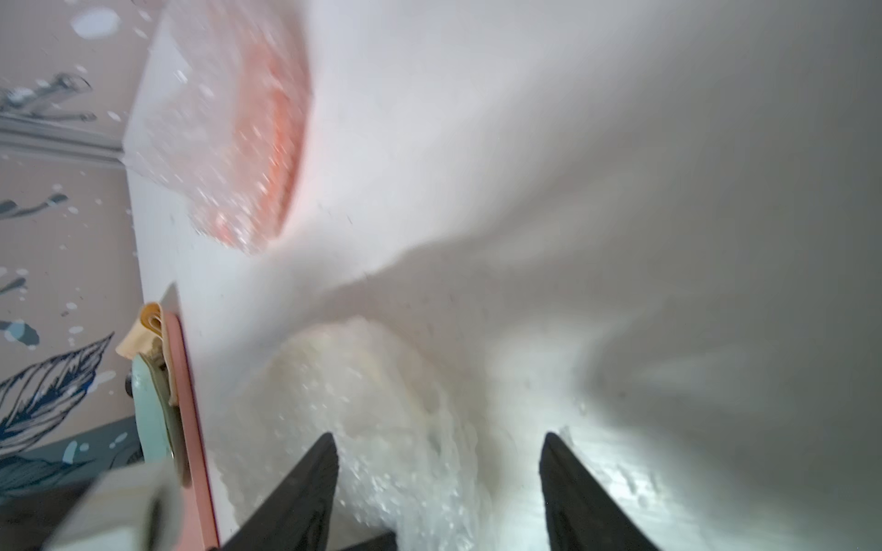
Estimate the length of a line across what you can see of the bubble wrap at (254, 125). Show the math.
Actual span: about 9.4 cm
Edges: (167, 101), (303, 139)
Span in pixels = sqrt((303 - 167)^2 + (139 - 101)^2) = 141 px
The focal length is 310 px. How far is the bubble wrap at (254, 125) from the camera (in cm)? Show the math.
Distance = focal length * actual span / span in pixels = 310 * 9.4 / 141 = 20.7 cm
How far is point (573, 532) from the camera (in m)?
0.075
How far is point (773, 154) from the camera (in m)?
0.080
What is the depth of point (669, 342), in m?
0.096
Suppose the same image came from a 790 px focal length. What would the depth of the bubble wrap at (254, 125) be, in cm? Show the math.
Distance = focal length * actual span / span in pixels = 790 * 9.4 / 141 = 52.7 cm
